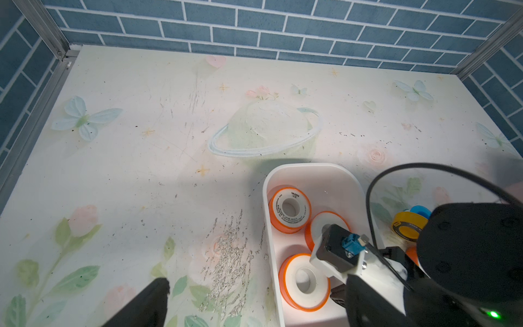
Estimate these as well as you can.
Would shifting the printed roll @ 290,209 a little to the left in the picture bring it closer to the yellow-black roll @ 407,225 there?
no
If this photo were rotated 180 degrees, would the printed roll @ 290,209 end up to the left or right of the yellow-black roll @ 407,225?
right
